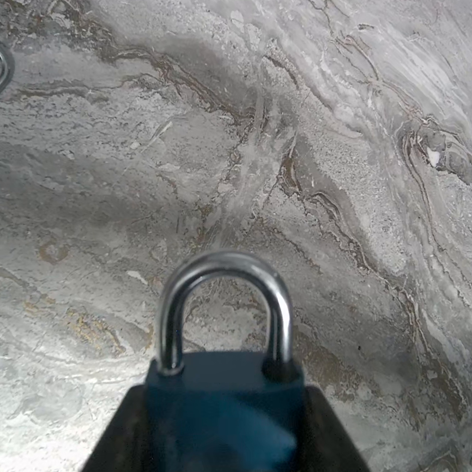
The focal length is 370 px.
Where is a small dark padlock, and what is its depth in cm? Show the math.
Position in the image: (223, 399)
Edge pixels: (145, 386), (303, 386)
Size in the image = 303 − 145 = 158 px
Physical size ≈ 3.6 cm
Distance = focal length × physical size ÷ size in the image = 370 × 3.6 ÷ 158 = 8.4 cm
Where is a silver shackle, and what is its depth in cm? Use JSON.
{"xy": [223, 263], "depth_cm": 8.2}
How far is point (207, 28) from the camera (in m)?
0.273
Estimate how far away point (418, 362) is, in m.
0.346
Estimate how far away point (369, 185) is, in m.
0.340
